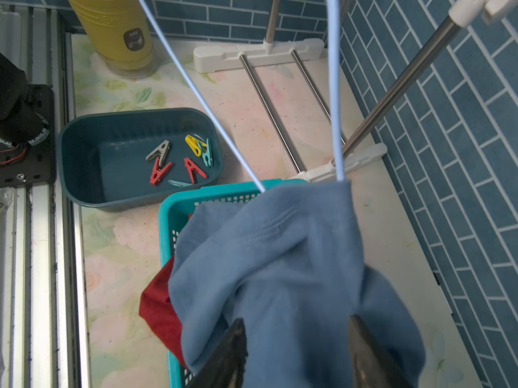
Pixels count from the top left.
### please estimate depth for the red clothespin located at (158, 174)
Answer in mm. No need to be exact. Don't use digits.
four hundred thirty-two millimetres

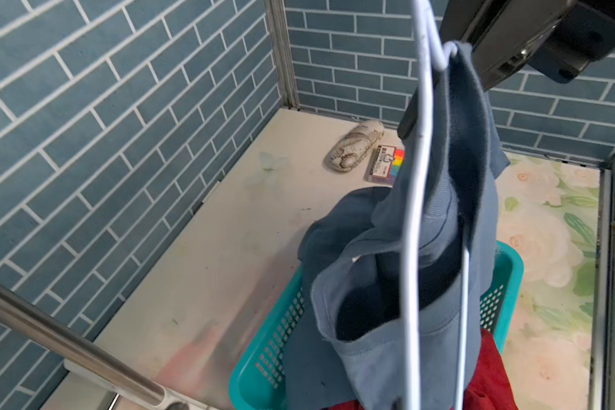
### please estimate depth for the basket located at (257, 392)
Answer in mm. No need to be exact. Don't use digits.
four hundred thirty-five millimetres

